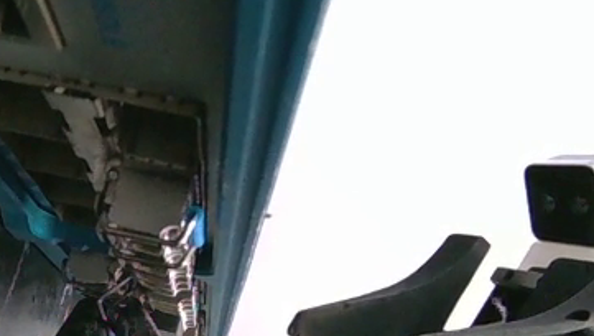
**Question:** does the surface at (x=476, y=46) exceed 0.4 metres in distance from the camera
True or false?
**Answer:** true

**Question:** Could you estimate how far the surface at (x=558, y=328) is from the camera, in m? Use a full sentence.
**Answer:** Measured from the camera, the surface at (x=558, y=328) is 0.299 metres away.

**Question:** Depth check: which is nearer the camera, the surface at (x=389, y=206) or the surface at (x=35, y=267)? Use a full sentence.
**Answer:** Checking the surface at (x=389, y=206) against the surface at (x=35, y=267), the one with less depth is the surface at (x=35, y=267).

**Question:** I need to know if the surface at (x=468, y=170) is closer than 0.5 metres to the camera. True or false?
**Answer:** false

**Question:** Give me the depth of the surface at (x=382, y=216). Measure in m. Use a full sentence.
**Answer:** The image puts the surface at (x=382, y=216) at a depth of 0.805 metres.

